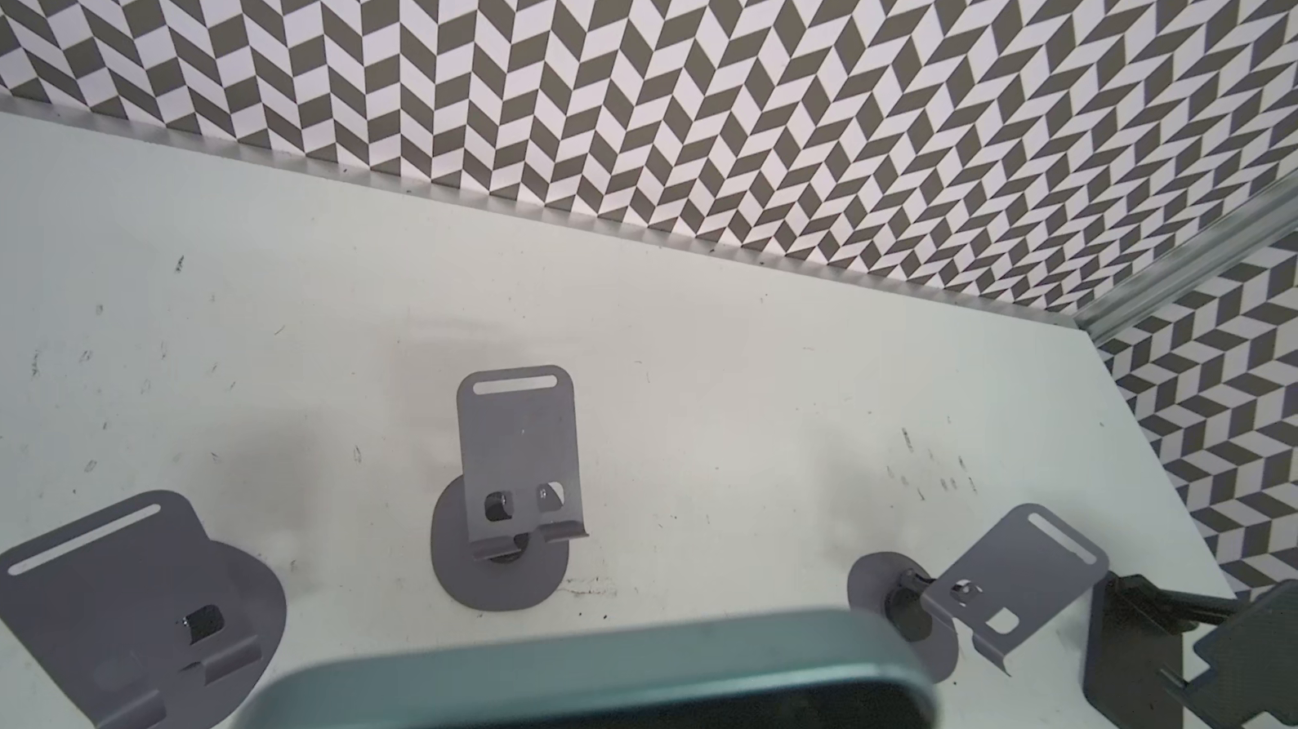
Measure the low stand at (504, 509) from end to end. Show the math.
True size ≈ 13.0 cm
Edges: (493, 372), (513, 609)
Apparent size = √((513 − 493)² + (609 − 372)²) = 238 px
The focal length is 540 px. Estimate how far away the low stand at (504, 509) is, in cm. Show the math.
Depth = focal length × true size / apparent size = 540 × 13.0 / 238 = 29.5 cm
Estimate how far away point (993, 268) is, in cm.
58.2
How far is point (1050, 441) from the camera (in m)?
0.518
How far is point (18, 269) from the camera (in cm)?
33.4
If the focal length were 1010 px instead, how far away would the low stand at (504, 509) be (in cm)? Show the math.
Depth = focal length × true size / apparent size = 1010 × 13.0 / 238 = 55.2 cm
